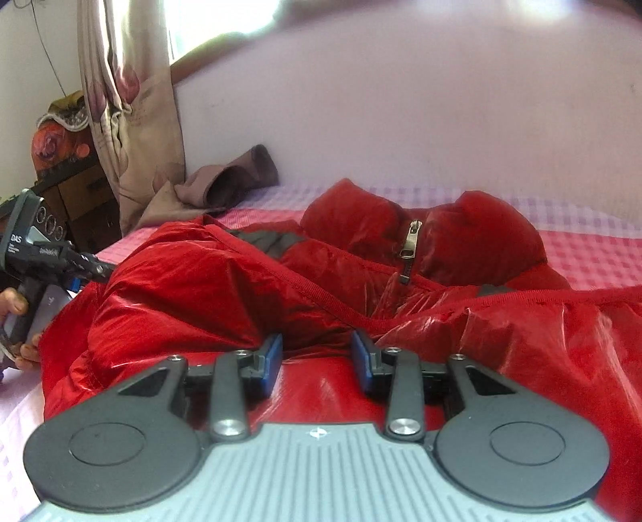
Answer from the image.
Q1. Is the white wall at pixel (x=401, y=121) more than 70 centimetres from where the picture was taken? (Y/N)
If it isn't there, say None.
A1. N

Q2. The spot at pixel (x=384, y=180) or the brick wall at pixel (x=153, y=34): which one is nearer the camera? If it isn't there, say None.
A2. None

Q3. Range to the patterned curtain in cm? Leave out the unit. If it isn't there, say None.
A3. 63.6

